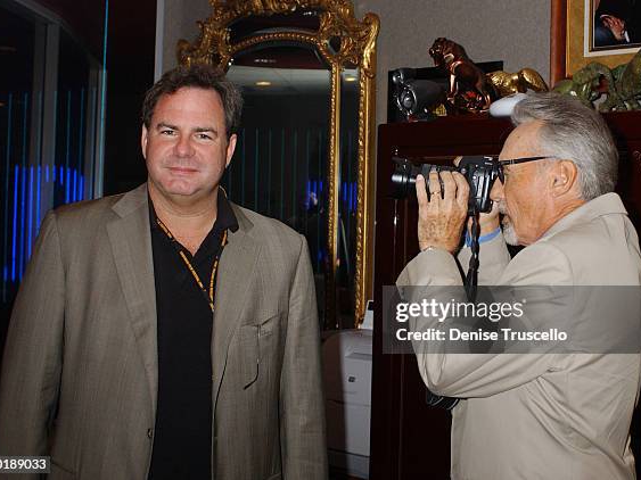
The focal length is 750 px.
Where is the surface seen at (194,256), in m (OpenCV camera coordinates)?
(-0.27, 0.04, 1.60)

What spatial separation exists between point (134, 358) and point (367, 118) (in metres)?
1.96

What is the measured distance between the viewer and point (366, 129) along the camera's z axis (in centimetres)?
319

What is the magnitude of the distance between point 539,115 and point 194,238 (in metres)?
0.76

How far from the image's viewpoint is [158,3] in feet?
12.6

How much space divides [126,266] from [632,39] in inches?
81.4

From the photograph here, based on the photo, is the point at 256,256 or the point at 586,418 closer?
the point at 586,418

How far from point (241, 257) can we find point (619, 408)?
2.63 feet

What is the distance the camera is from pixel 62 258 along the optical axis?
150 cm

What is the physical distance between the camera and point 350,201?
322 centimetres

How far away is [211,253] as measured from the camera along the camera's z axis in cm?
162

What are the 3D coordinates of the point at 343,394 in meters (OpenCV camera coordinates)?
(0.09, 0.60, 2.91)

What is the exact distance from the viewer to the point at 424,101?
2641 mm

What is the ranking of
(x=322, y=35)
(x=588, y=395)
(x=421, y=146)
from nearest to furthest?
1. (x=588, y=395)
2. (x=421, y=146)
3. (x=322, y=35)

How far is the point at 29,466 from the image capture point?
146cm

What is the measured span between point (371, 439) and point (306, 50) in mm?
1731

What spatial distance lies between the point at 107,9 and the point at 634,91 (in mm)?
2596

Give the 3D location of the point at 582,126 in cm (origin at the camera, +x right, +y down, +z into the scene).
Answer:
(48, -21, 137)

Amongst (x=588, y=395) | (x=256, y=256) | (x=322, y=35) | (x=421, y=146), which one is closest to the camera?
(x=588, y=395)

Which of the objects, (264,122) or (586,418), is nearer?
(586,418)

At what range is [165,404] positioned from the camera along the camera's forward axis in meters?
1.49

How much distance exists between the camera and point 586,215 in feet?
4.41

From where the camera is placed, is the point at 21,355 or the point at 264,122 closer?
the point at 21,355
